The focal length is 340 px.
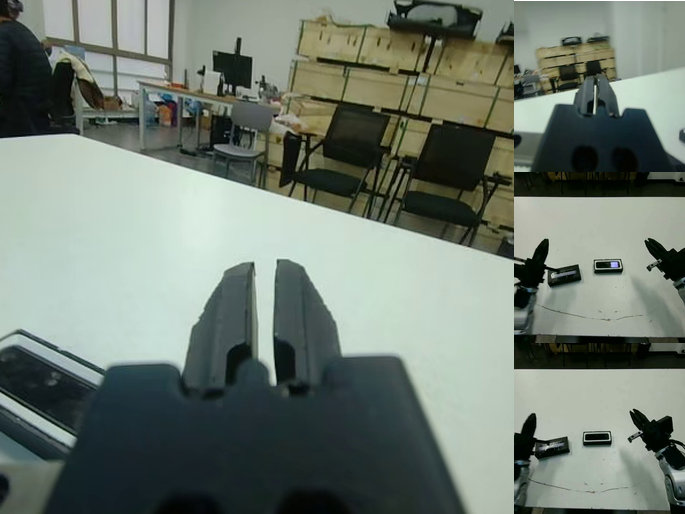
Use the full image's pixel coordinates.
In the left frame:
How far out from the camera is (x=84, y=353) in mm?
245

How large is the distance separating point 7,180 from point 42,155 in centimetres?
18.7

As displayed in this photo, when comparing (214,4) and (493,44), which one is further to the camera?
(214,4)

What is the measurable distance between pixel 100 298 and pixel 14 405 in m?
0.138

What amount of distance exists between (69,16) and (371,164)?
13.227ft

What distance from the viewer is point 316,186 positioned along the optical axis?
2464 millimetres

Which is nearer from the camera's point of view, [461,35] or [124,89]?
[461,35]

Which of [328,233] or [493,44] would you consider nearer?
[328,233]

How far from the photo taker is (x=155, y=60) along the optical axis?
5.232 meters

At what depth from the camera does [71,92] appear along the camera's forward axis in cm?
247.3

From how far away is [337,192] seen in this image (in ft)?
7.969

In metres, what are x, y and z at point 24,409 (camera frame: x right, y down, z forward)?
(-0.122, 0.079, 0.174)

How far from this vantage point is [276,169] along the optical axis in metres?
2.942

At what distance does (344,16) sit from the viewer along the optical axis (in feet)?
10.317

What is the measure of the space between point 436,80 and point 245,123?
4.784ft

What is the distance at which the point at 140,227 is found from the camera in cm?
45.8

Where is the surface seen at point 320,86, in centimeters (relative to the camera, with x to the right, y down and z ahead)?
(55.9, -149.4, 311.5)

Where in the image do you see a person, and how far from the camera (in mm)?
[4,68], 1923 mm
